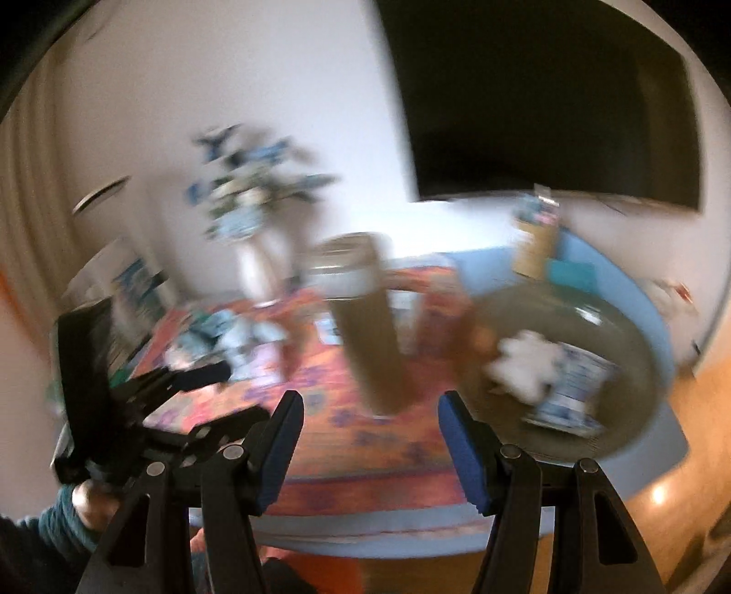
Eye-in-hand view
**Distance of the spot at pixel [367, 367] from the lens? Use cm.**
28.3 cm

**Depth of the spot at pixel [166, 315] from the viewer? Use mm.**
723 mm

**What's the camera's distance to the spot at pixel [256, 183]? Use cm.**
49.8 cm

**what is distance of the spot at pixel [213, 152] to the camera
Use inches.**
17.1 in

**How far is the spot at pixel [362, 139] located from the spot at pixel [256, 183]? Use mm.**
237 mm

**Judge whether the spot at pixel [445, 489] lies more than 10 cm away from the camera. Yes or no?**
yes

